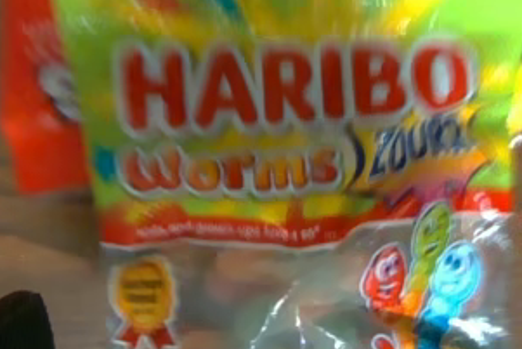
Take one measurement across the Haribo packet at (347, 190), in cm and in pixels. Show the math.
Actual size ≈ 12.9 cm
Edge pixels: (96, 200), (512, 185)
Size in pixels = √((512 - 96)² + (200 - 185)²) = 416 px
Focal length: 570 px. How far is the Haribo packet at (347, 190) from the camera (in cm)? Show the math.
Depth = focal length · actual size / size in pixels = 570 · 12.9 / 416 = 17.7 cm
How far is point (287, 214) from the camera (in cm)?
16.4
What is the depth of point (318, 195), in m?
0.166
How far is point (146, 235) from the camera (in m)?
0.164
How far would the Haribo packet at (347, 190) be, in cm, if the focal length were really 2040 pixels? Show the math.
Depth = focal length · actual size / size in pixels = 2040 · 12.9 / 416 = 63.3 cm
